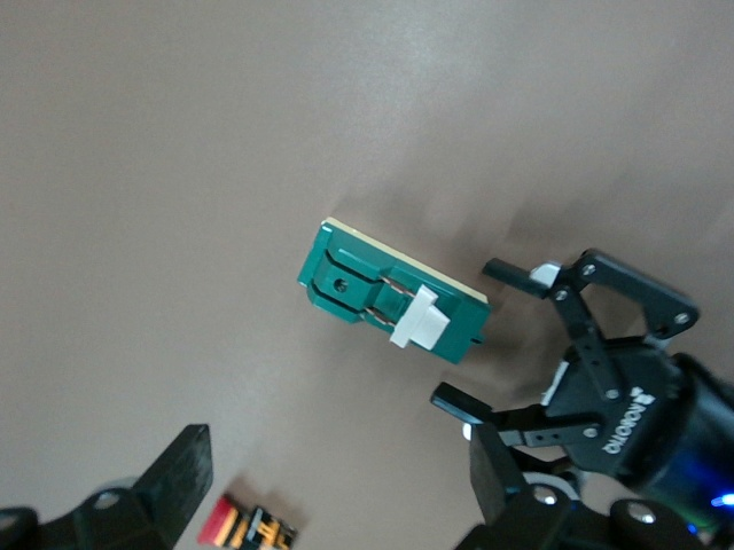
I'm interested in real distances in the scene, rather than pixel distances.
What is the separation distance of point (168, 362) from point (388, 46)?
0.280 meters

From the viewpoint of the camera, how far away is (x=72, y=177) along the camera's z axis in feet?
1.038

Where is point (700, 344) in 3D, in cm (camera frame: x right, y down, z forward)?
(21.3, 4.4, 28.4)

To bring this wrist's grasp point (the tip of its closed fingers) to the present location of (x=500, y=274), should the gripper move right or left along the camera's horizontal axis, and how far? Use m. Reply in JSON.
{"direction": "right", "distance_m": 0.085}

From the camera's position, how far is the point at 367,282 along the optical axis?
0.257m

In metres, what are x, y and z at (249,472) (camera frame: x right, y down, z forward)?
(-0.101, 0.165, 0.371)

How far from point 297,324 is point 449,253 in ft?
0.393

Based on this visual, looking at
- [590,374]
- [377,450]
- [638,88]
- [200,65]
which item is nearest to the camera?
[590,374]

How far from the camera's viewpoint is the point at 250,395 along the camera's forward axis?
1.140 feet

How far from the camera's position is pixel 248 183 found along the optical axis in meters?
0.297

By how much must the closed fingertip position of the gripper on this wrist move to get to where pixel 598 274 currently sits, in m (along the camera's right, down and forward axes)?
(0.123, -0.061, 0.054)

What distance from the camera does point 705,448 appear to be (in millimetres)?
204

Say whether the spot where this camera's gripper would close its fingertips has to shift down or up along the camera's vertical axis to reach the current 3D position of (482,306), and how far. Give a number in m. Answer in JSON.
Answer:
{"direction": "up", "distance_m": 0.042}

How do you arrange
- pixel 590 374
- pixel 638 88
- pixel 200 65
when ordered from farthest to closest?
pixel 200 65
pixel 638 88
pixel 590 374

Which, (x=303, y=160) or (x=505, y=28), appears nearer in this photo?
(x=505, y=28)

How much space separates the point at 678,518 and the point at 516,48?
0.240 meters

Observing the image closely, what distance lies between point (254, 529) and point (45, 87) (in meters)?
0.372

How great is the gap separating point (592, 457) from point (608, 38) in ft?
0.746

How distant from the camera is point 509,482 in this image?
4.45 inches

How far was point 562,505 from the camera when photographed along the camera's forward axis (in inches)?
3.96

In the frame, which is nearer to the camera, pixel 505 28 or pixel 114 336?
pixel 505 28

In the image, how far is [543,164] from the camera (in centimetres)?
26.6

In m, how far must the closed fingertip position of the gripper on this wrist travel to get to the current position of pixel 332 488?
0.231

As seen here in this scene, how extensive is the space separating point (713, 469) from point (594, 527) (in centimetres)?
15.4

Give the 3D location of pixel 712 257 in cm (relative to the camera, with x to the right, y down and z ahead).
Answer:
(20.9, -1.2, 26.7)

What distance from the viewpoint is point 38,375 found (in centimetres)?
37.5
